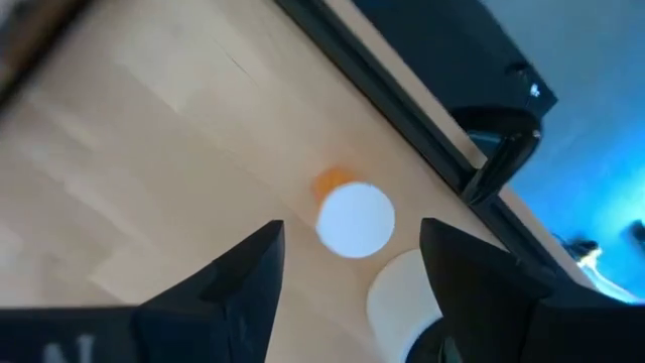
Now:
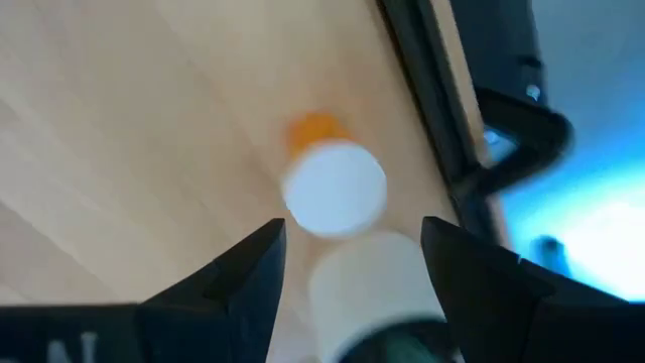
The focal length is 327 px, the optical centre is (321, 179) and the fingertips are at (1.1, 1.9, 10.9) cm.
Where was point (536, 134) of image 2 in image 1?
[509, 129]
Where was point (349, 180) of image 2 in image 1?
[363, 208]
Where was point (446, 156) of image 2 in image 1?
[446, 172]
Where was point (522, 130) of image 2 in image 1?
[500, 130]
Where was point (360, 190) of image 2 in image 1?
[374, 213]
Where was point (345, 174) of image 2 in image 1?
[358, 204]
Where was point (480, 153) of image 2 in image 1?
[473, 160]
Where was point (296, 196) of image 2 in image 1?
[328, 230]
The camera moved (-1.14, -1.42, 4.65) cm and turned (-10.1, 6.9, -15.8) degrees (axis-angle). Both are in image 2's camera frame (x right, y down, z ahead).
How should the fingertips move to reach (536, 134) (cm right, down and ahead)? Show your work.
Match in image 1: (509, 129)
Lens distortion: small
With the camera's turn undone = (509, 129) rotated by (10.1, -6.9, 15.8) degrees = (478, 121)
Parallax in x = 478 - 536 = -58 px
Pixels from centre = 478 - 321 = 157 px
Depth = (focal length * move right - pixels from centre * move ahead) / parallax = (327 * (-1.14) - 157 * 4.65) / (-58) = (-372.78 - 730.05) / (-58) = -1102.83 / (-58) = 19.0 cm
Right of the camera ≈ 12.7 cm
Down from the camera ≈ -2.6 cm
From the fingertips = (right, down, depth) - fingertips = (12.7, -2.6, 19.0) - (1.1, 1.9, 10.9) = (11.6, -4.5, 8.1) cm
Would the fingertips close on that exact spot? no
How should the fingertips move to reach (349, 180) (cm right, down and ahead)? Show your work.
Match in image 1: (363, 208)
Lens distortion: small
With the camera's turn undone = (363, 208) rotated by (10.1, -6.9, 15.8) degrees = (322, 156)
Parallax in x = 322 - 349 = -27 px
Pixels from centre = 322 - 321 = 1 px
Depth = (focal length * move right - pixels from centre * move ahead) / parallax = (327 * (-1.14) - 1 * 4.65) / (-27) = (-372.78 - 4.65) / (-27) = -377.43 / (-27) = 14.0 cm
Right of the camera = (x - centre x) * depth / focal length = (349 - 321) * 14.0 / 327 = 1.2 cm
Down from the camera = (y - centre y) * depth / focal length = (180 - 179) * 14.0 / 327 = 0.0 cm
From the fingertips = (right, down, depth) - fingertips = (1.2, 0.0, 14.0) - (1.1, 1.9, 10.9) = (0.1, -1.9, 3.1) cm
Would the fingertips close on that exact spot? no
